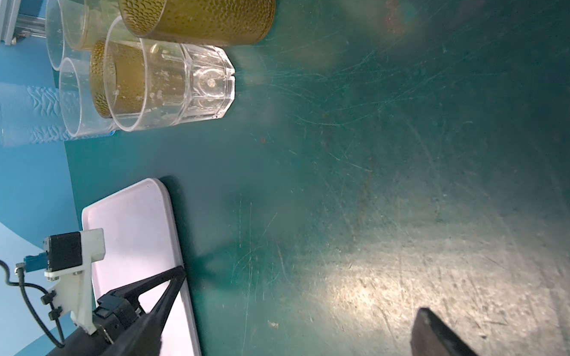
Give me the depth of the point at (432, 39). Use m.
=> 0.161 m
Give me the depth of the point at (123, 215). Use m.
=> 0.472 m
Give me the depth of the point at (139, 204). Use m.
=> 0.428 m
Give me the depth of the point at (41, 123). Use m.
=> 0.386 m
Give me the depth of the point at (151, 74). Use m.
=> 0.200 m
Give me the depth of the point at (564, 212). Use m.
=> 0.138 m
